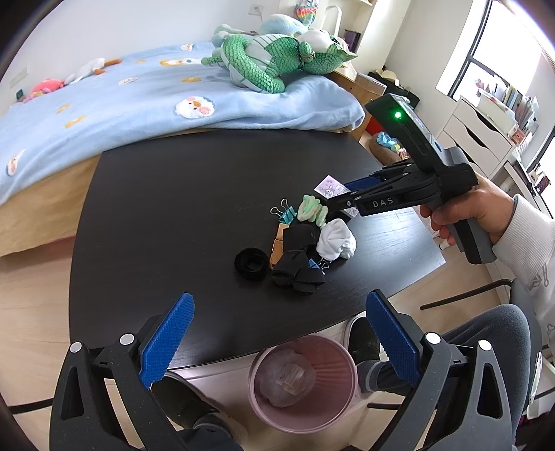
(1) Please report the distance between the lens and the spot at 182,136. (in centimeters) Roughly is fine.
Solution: 35 centimeters
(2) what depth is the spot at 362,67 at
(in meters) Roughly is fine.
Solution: 1.18 meters
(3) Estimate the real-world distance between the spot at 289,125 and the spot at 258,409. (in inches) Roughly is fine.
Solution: 22 inches
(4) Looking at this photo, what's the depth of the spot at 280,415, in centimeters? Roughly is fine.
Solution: 35 centimeters
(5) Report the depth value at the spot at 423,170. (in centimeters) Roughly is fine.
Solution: 15 centimeters
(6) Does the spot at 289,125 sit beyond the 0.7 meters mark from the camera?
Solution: no
